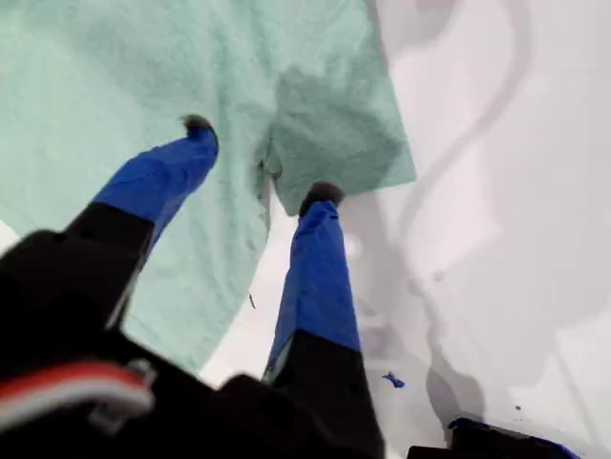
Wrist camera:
Prompt: what's the real distance the spot at (446, 362) to the spot at (503, 278)
Response: 65 mm

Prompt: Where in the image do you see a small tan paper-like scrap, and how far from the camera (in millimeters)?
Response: I'd need a view that shows the small tan paper-like scrap, and this one doesn't.

Prompt: Locate the small blue scrap with one point.
Response: (393, 381)

